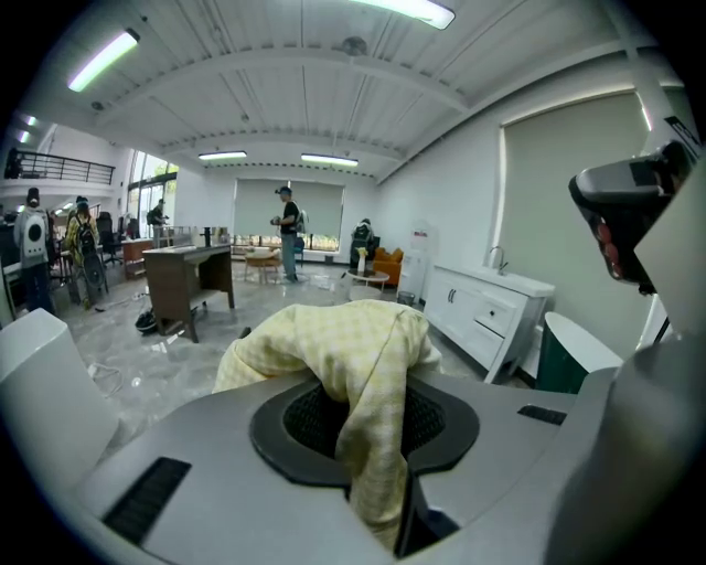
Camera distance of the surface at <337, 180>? Roughly 435.1 cm from the viewpoint.
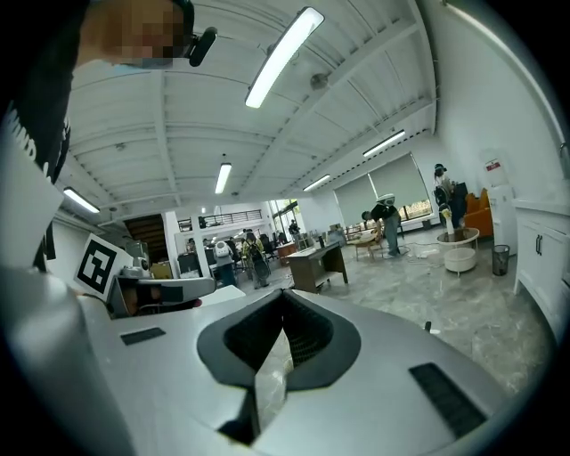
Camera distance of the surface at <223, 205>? Roughly 387.7 cm from the viewpoint.
